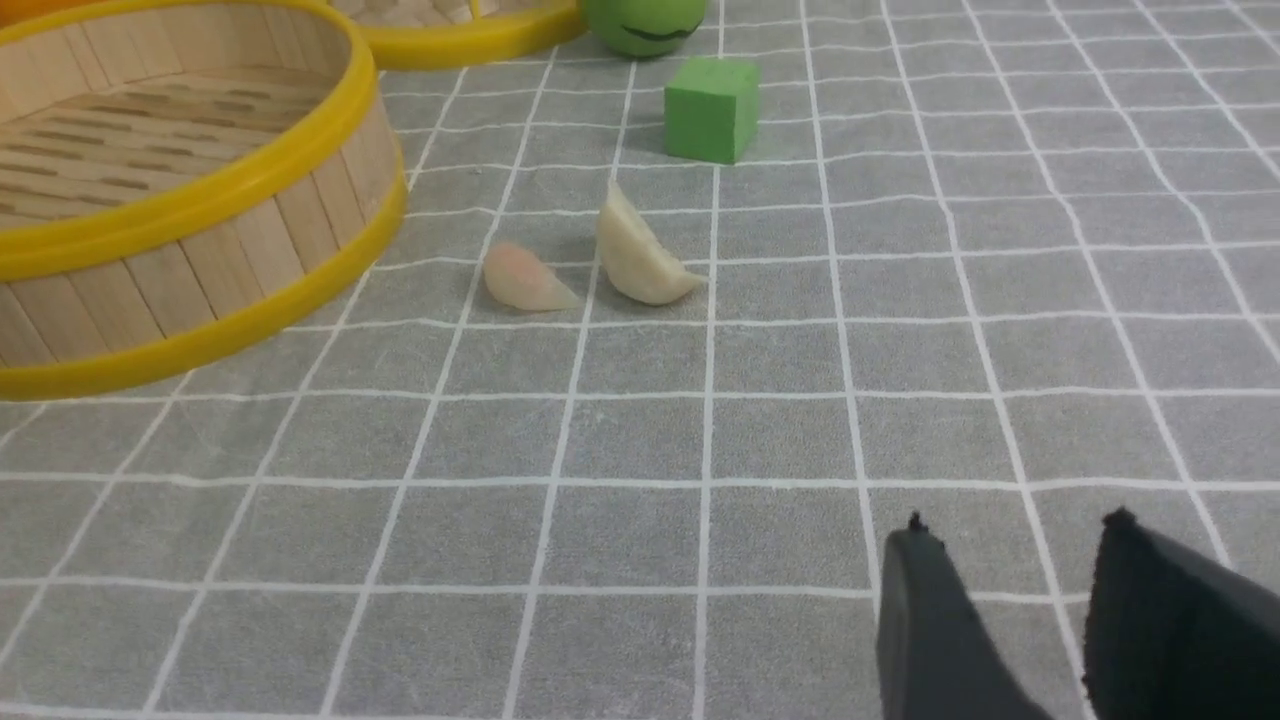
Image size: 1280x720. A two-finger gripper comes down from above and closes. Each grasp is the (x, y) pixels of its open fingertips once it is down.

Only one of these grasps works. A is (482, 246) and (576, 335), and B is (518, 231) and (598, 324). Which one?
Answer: A

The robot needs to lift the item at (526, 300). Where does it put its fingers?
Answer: [[487, 317], [554, 266]]

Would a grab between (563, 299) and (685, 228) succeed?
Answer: Yes

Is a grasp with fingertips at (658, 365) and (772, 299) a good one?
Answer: No

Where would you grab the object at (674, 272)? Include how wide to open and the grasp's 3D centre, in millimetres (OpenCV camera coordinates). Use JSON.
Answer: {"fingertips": [[590, 295], [682, 246]], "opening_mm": 47, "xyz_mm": [-8, -42, 362]}

